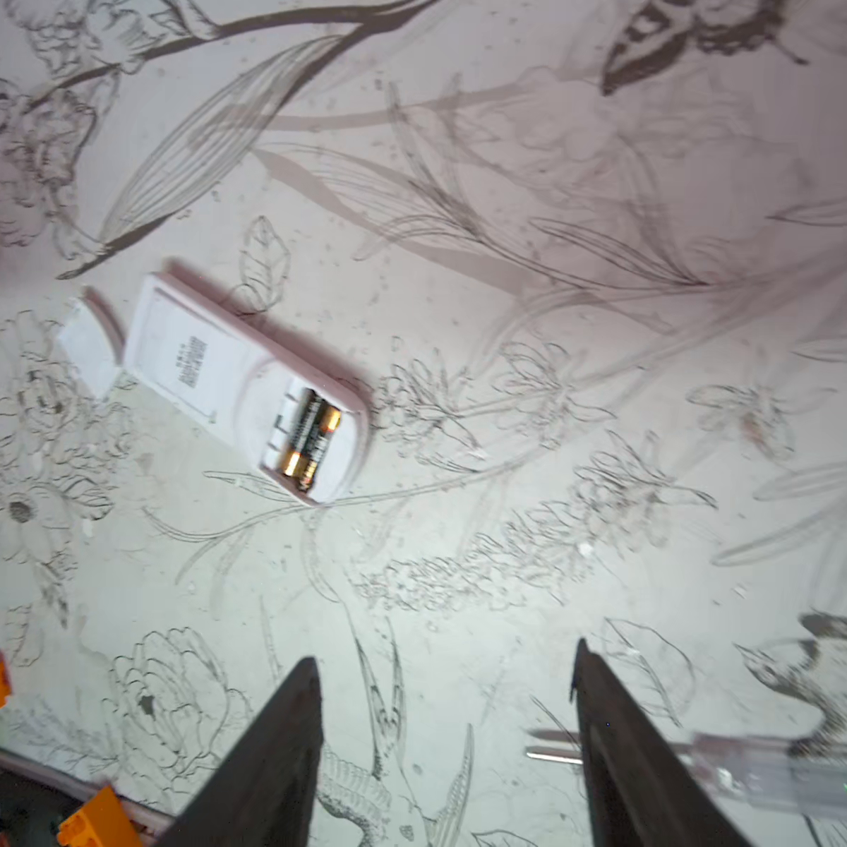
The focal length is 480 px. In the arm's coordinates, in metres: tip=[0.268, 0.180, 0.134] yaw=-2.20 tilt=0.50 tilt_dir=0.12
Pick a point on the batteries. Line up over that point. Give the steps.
Batteries: pixel (312, 439)
Going straight down, the gripper lands at: (541, 504)
Offset right in the image ≈ -0.106 m
Offset up in the image ≈ 0.024 m
Image right, in the arm's axes = (cos(yaw), sin(yaw)) = (cos(-2.20), sin(-2.20)) = (-0.589, -0.808)
Image up, in the arm's axes = (-sin(yaw), cos(yaw)) = (0.808, -0.589)
Move = offset right × image right + offset up × image up = -0.106 × (-0.589, -0.808) + 0.024 × (0.808, -0.589) = (0.082, 0.072) m
Goal = tip + move = (0.268, 0.180) + (0.082, 0.072) = (0.350, 0.252) m
Distance to move = √(0.082² + 0.072²) = 0.109 m
Lined up already (within 0.02 m)? 0.109 ≥ 0.02, so no
